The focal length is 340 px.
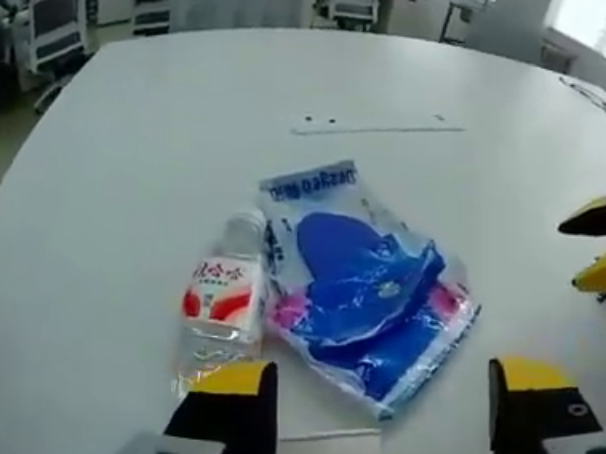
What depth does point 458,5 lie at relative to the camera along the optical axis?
2.322 metres

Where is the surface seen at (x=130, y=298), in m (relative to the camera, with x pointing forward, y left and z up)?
(0.252, 0.148, -0.058)

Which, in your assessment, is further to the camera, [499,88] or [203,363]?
[499,88]

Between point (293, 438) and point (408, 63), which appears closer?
point (293, 438)

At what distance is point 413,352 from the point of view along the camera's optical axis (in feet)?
0.666

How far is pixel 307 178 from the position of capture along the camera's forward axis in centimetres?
33.2

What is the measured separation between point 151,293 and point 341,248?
16.9 centimetres

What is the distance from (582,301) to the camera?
0.263 metres

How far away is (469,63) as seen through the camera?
85.1cm

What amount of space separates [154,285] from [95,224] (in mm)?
111

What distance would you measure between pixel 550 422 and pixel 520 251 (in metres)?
0.310

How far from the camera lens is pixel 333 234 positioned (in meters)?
0.300

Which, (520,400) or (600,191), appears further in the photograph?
(600,191)

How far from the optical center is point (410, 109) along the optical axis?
0.529 meters

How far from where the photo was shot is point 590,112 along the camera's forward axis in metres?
0.778

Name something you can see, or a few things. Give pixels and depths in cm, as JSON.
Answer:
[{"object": "red-and-white label", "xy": [223, 299], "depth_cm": 19.7}, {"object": "flush socket strip", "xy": [374, 125], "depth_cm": 47.4}, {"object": "white table", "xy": [342, 75], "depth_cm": 61.1}]

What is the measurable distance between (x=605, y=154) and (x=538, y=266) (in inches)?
22.22

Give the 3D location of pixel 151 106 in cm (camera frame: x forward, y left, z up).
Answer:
(47.9, 25.4, 18.5)
